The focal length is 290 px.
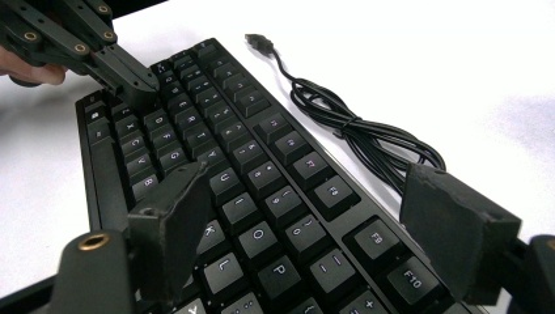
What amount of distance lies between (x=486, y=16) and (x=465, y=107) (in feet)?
0.414

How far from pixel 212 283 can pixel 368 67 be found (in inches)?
7.54

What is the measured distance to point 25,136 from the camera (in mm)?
234

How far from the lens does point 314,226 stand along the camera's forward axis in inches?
4.87

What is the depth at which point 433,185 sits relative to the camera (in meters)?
0.078

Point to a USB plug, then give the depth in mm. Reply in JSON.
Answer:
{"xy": [258, 41], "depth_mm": 256}

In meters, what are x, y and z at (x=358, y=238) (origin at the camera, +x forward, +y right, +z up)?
(0.117, 0.033, -0.034)

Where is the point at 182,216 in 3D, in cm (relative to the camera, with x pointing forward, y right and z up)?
(6.8, -2.3, -1.4)

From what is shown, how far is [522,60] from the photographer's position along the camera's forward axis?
8.02 inches

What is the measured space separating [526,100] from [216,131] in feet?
0.648

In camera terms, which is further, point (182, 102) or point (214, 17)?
point (214, 17)

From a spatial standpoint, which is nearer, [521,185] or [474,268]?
[474,268]

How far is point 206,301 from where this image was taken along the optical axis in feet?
0.383

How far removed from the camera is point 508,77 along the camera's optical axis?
7.69 inches

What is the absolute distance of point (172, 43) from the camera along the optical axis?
11.76 inches

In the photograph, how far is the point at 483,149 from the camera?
6.35 inches

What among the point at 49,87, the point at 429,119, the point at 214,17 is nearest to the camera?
the point at 429,119

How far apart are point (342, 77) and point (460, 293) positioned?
18.1 cm
